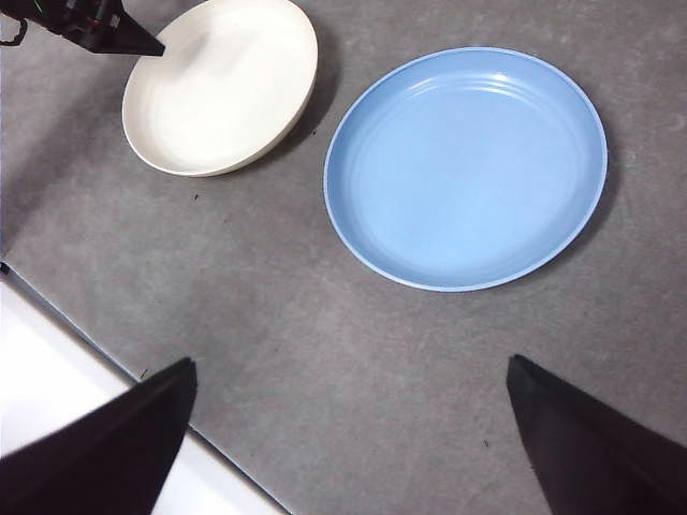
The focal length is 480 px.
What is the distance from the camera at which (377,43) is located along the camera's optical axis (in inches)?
17.47

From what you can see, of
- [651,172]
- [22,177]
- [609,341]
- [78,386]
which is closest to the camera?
[609,341]

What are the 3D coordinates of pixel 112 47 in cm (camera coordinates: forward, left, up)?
(43.9, 21.6, 18.8)

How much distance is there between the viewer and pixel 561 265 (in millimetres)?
330

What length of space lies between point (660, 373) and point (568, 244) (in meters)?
0.094

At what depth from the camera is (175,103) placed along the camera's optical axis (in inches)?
18.78

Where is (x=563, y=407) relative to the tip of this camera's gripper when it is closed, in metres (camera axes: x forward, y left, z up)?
(-0.029, -0.040, 0.000)

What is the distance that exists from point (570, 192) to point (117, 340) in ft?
1.227

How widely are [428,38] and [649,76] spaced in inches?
7.02

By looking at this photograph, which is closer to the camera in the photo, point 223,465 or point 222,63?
point 223,465

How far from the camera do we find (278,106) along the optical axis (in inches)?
17.32

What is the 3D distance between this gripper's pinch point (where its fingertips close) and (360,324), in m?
0.234

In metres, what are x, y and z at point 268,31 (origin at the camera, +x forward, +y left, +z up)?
(0.476, 0.081, 0.220)

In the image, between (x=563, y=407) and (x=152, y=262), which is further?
(x=152, y=262)

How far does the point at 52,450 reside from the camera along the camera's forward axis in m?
0.080

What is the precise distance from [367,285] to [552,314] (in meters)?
0.129

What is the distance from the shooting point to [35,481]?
71mm

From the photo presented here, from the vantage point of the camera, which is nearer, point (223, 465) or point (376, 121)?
point (223, 465)

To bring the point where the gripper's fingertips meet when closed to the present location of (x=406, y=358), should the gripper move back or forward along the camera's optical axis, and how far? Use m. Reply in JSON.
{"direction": "forward", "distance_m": 0.214}

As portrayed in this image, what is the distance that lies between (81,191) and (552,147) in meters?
0.436

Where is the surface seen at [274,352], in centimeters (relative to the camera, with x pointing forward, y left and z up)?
(36.7, 5.9, -7.3)

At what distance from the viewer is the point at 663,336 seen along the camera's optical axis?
298mm

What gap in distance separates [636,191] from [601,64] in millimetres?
110

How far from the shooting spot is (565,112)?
353 mm

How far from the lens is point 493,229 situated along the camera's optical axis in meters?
0.347

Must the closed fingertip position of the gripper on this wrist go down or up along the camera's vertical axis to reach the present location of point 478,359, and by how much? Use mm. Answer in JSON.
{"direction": "down", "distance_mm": 40}

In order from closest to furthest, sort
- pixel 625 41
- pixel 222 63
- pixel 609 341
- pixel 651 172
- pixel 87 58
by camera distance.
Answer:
pixel 609 341 → pixel 651 172 → pixel 625 41 → pixel 222 63 → pixel 87 58
